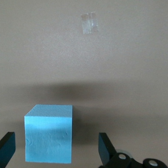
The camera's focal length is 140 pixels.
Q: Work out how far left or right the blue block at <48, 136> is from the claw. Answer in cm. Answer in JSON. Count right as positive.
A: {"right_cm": -1.1}
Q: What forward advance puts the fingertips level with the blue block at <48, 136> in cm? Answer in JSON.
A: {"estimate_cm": 1.1}
